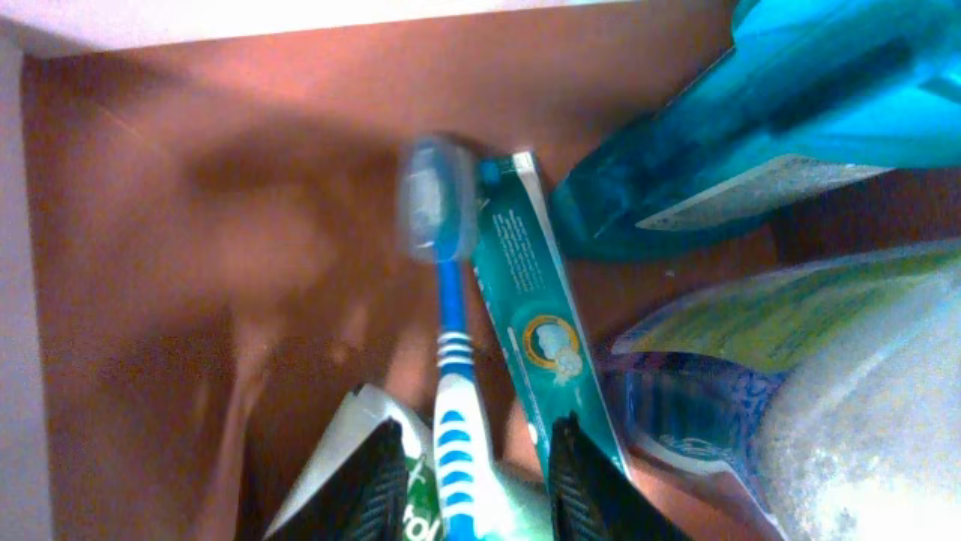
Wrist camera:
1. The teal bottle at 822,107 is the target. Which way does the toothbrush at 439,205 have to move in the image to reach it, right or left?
right
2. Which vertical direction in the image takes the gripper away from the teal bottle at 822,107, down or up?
down
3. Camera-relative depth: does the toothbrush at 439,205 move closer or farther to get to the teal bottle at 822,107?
closer
